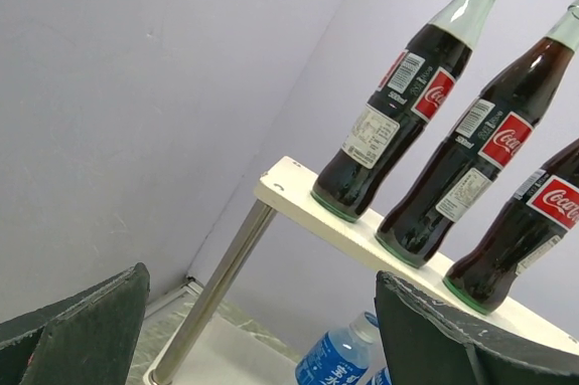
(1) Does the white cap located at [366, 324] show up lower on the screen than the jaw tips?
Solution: yes
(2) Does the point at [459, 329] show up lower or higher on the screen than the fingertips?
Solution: lower
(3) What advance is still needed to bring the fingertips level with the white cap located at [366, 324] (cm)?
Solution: roughly 11.5 cm
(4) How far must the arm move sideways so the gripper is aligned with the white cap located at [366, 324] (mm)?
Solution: right 102 mm
